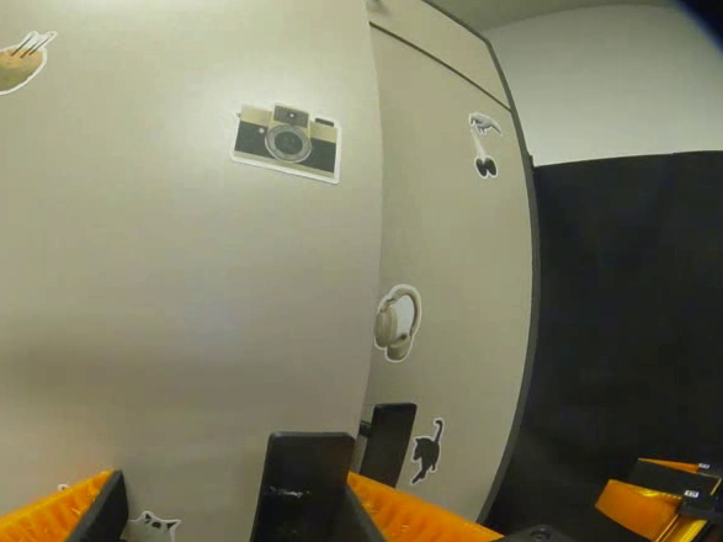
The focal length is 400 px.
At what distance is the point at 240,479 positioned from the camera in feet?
0.425

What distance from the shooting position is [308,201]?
160mm

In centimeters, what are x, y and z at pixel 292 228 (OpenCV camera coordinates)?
(-2.7, -1.9, 15.4)

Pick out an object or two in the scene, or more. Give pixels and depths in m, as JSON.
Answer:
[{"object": "cabinet door", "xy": [127, 222], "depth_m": 0.121}]

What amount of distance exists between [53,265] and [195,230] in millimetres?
55

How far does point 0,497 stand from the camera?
0.077 meters

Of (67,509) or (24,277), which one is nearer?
(67,509)

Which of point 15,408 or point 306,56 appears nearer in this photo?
point 15,408

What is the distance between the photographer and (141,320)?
0.119 m

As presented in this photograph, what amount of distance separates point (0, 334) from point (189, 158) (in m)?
0.105

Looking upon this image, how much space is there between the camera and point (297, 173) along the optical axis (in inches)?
6.27

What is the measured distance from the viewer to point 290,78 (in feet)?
0.548

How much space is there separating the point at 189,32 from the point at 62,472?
0.228 metres

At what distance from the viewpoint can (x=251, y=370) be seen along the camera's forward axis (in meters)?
0.138

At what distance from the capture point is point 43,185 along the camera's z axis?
0.106 m

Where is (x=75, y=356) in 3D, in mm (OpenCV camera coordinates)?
(-96, 33, 105)

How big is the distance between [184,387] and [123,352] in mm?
26

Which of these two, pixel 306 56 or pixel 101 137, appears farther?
pixel 306 56
